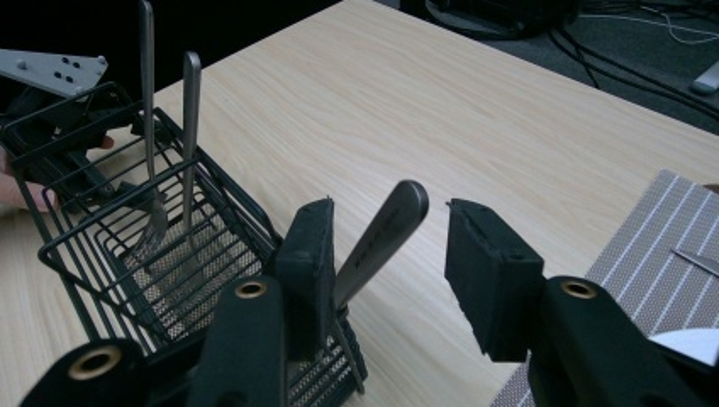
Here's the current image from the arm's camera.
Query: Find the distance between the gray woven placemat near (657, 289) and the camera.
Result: Roughly 10.3 inches
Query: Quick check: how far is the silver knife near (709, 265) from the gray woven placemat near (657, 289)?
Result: Roughly 1.8 inches
